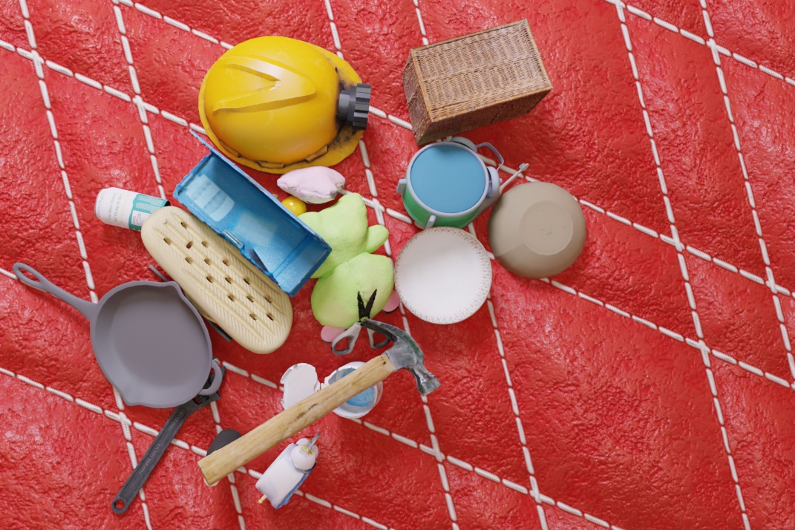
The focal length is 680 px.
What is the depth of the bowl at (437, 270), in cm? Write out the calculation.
Edges: (394, 274), (492, 274)
Real size parallel to the image plane ~ 14.6 cm
Size in the image = 492 - 394 = 98 px
Depth = focal length * real size / size in the image = 680 * 14.6 / 98 = 101.3 cm
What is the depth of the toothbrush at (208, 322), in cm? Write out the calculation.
Edges: (151, 265), (230, 342)
Real size parallel to the image plane ~ 16.6 cm
Size in the image = sqrt((230 - 151)**2 + (342 - 265)**2) = 110 px
Depth = focal length * real size / size in the image = 680 * 16.6 / 110 = 102.6 cm
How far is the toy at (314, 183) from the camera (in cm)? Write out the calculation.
Edges: (276, 183), (345, 183)
Real size parallel to the image plane ~ 10.0 cm
Size in the image = 345 - 276 = 69 px
Depth = focal length * real size / size in the image = 680 * 10.0 / 69 = 98.6 cm
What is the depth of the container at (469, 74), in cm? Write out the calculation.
Edges: (407, 104), (543, 63)
Real size parallel to the image plane ~ 20.9 cm
Size in the image = sqrt((543 - 407)**2 + (104 - 63)**2) = 142 px
Depth = focal length * real size / size in the image = 680 * 20.9 / 142 = 100.1 cm
